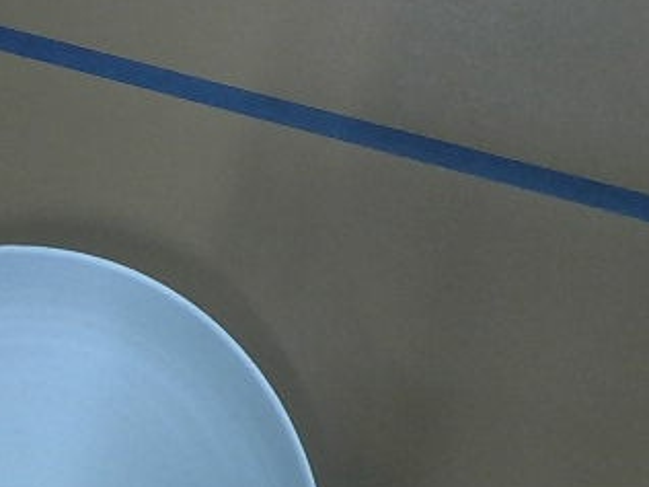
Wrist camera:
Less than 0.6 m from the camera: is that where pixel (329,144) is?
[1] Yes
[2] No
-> [1]
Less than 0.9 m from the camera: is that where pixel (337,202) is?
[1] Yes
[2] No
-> [1]
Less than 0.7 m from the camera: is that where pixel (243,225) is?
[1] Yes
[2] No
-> [1]
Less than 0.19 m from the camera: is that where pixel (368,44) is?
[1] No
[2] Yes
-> [1]
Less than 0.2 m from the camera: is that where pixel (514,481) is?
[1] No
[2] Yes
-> [1]
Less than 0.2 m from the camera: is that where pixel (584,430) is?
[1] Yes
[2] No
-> [2]
